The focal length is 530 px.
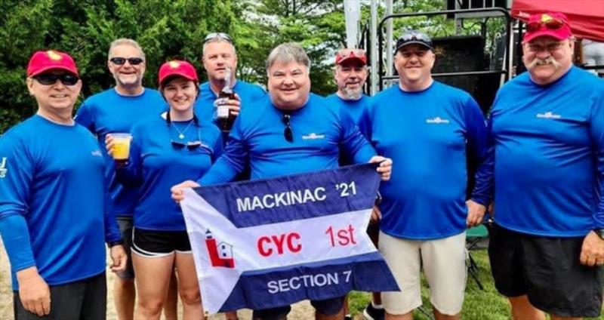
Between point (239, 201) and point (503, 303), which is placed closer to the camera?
point (239, 201)

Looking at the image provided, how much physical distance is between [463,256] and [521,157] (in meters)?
0.77

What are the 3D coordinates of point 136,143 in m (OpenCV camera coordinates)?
(-1.12, -0.11, 3.56)

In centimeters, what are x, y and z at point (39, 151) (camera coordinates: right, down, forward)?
(-136, -5, 275)

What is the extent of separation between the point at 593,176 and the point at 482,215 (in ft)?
2.48

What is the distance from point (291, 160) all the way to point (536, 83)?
1622 millimetres

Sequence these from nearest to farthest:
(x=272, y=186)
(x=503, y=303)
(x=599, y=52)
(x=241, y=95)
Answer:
(x=272, y=186)
(x=241, y=95)
(x=503, y=303)
(x=599, y=52)

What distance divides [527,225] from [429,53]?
1253 mm

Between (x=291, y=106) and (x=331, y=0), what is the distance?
76.2 feet

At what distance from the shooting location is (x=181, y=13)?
58.7ft

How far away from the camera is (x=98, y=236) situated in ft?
10.0

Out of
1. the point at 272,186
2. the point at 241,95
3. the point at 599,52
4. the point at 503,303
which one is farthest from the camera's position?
the point at 599,52

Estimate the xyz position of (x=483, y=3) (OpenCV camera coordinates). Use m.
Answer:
(2.99, -2.58, 8.68)

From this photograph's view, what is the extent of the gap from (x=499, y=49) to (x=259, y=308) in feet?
17.7

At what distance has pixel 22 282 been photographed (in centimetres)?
269

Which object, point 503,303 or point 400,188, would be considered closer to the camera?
point 400,188

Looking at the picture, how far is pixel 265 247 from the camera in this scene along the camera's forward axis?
3.27 meters

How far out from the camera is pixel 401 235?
348cm

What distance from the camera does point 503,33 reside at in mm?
6875

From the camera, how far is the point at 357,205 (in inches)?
130

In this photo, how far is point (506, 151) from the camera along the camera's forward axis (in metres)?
3.33

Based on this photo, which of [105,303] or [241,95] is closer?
[105,303]

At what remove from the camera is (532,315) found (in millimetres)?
3752
